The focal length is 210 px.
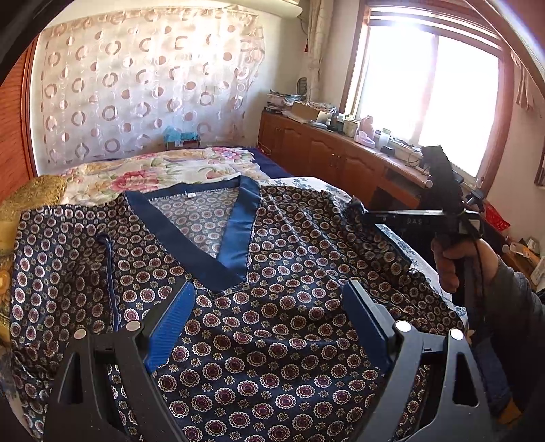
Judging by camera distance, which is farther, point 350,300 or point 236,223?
point 236,223

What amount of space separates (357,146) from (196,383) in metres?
1.533

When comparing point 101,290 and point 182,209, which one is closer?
point 101,290

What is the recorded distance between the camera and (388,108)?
1.353m

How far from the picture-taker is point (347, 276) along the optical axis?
0.252 metres

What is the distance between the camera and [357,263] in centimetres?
27.7

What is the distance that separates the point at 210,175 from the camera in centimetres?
102.8

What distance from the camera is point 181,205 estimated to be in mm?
328

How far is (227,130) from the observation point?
6.575 feet

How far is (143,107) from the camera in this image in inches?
57.07

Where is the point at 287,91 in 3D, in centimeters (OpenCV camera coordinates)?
(23.5, -153.8, 202.3)

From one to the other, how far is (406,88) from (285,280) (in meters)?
1.878

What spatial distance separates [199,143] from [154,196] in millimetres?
1640

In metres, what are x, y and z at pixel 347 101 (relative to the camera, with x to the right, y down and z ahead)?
(0.757, -1.178, 1.605)

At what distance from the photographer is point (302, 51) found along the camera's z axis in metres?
1.738

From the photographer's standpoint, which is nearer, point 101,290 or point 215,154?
point 101,290

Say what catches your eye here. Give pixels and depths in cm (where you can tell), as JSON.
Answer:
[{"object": "yellow cushion", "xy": [31, 197]}, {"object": "wooden cabinet", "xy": [341, 156], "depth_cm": 142.7}, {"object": "floral blanket", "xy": [164, 170], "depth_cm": 100.7}, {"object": "plain blue collar band", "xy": [238, 231]}, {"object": "sleeve", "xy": [382, 238]}]

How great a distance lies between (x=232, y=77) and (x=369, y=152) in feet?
4.842
